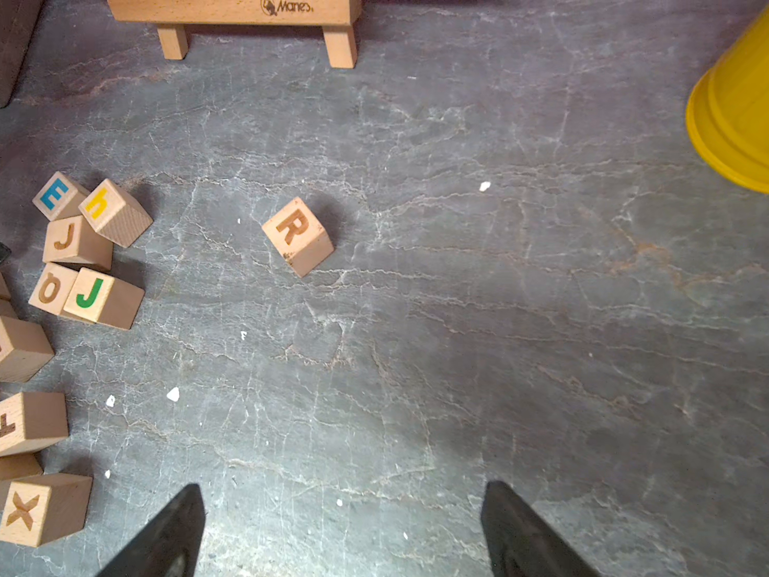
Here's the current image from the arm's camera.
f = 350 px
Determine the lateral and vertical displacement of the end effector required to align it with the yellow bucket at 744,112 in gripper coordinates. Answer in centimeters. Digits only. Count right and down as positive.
[20.4, -9.1]
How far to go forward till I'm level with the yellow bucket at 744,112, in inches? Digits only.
5.5
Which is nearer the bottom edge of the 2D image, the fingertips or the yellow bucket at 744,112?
the fingertips
